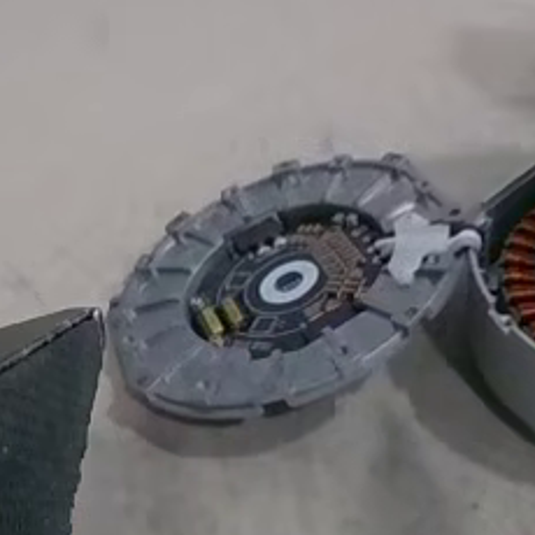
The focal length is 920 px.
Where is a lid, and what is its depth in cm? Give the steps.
Position in the image: (273, 294)
Opposite edges: (123, 371), (452, 206)
Span in pixels = √((452 - 123)² + (371 - 206)²) = 368 px
Physical span ≈ 8.7 cm
Depth = focal length · physical span / span in pixels = 920 · 8.7 / 368 = 21.7 cm
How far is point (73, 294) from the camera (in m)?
0.25
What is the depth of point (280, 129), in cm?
30.3
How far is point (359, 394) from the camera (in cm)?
21.4
